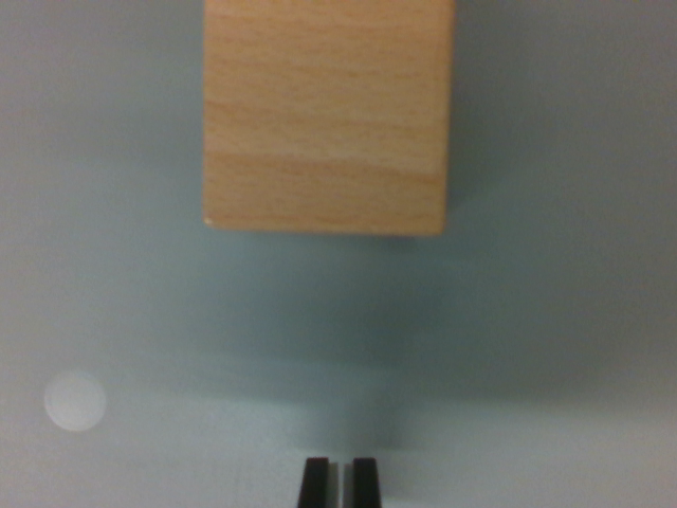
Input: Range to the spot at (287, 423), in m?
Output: 0.164 m
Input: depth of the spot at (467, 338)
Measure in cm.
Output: 16.2 cm
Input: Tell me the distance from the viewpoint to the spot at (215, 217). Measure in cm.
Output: 11.8 cm
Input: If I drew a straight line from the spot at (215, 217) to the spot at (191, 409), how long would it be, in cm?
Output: 6.6 cm
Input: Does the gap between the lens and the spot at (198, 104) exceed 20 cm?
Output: No
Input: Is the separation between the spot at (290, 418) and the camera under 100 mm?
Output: No
